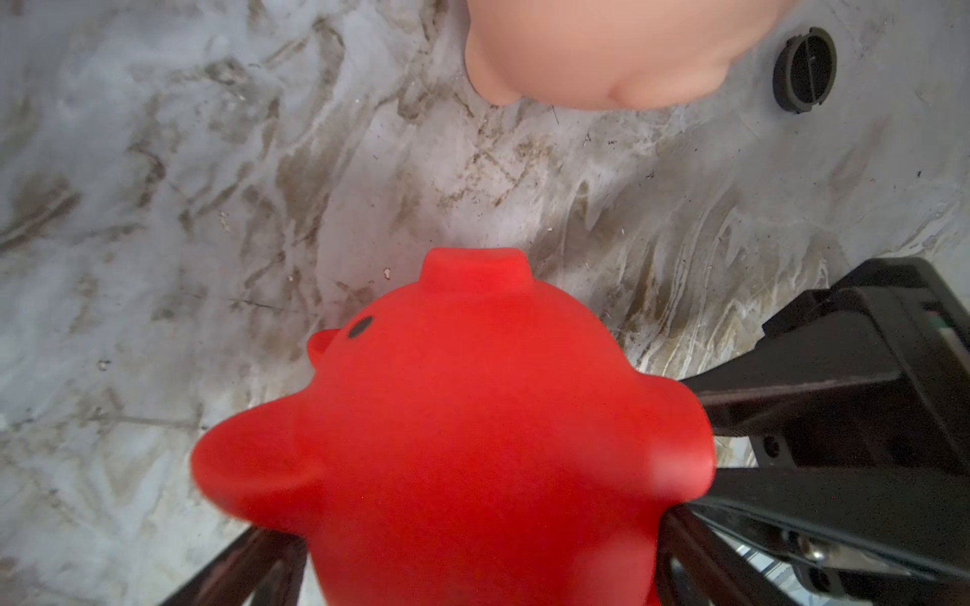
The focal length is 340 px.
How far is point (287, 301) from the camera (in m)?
0.132
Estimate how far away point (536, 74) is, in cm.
9.8
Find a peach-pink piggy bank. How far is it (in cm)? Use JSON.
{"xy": [574, 53], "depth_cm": 8.5}
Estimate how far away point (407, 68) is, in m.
0.129
